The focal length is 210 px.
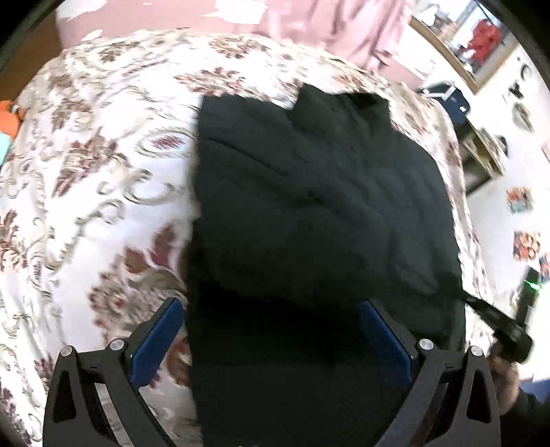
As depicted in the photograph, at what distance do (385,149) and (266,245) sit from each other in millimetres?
326

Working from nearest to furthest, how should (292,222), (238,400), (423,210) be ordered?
(238,400), (292,222), (423,210)

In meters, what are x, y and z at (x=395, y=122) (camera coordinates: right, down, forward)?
(0.480, -0.450, 0.628)

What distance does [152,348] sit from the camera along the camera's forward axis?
2.83 inches

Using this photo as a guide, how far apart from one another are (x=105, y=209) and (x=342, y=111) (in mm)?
433

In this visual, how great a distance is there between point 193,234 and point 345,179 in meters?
0.228

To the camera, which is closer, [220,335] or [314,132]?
[220,335]

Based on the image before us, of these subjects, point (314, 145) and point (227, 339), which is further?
point (314, 145)

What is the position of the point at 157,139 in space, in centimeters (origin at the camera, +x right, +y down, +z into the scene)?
(-14.7, -12.7, 22.3)

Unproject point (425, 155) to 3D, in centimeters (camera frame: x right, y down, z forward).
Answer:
(34.7, -18.6, 35.9)

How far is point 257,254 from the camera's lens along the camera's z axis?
19.1 cm

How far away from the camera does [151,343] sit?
2.82 inches

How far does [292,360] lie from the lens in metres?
0.170

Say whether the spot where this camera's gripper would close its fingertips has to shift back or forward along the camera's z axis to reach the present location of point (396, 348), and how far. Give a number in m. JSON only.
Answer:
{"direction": "back", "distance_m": 0.062}

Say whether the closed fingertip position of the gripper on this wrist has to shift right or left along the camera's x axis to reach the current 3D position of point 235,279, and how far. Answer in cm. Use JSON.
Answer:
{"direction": "left", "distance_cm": 3.2}

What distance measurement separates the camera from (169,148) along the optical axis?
22.2 cm

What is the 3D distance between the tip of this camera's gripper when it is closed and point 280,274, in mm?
65

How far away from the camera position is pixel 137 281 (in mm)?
159

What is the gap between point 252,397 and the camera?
146mm

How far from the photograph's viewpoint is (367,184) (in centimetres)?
30.9

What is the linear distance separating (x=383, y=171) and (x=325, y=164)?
121mm

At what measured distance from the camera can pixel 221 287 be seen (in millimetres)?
181

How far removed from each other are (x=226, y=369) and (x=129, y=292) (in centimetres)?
10.9

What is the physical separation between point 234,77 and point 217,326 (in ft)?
1.435

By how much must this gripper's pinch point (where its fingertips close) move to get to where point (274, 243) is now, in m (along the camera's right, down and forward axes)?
(0.002, -0.030, 0.067)

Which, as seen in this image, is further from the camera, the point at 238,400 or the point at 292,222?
the point at 292,222

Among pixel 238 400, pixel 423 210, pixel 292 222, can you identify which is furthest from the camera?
pixel 423 210
